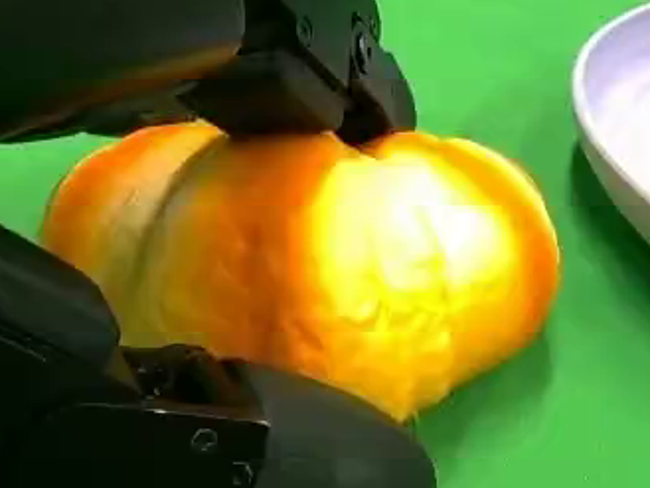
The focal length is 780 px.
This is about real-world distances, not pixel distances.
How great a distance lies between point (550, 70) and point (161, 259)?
0.199m

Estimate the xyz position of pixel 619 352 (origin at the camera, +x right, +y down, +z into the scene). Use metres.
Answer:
(0.063, 0.024, 0.172)

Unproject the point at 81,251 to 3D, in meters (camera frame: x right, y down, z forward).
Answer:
(-0.044, 0.001, 0.137)

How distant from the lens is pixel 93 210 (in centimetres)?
13.8

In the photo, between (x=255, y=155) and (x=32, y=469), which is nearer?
(x=32, y=469)

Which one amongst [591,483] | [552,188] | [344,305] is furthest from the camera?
[552,188]

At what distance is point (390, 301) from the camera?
4.81 inches

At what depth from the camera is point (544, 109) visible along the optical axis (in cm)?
25.9

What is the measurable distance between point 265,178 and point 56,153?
0.133 meters

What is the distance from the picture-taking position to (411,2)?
0.330 m

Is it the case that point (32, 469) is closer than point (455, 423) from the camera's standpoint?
Yes

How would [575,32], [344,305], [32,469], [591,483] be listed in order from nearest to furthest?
1. [32,469]
2. [344,305]
3. [591,483]
4. [575,32]

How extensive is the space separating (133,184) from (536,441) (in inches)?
3.55

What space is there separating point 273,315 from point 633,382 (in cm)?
8.8

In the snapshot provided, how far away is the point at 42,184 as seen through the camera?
21.9 cm

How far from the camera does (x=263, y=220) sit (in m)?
0.120

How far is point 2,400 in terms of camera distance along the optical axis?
3.06 inches

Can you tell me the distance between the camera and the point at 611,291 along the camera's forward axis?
18.8 cm

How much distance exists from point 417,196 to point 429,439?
0.165 ft

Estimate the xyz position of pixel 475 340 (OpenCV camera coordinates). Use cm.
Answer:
(2.5, 1.7, 13.5)

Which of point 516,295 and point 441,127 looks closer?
point 516,295

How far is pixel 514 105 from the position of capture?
26.0cm
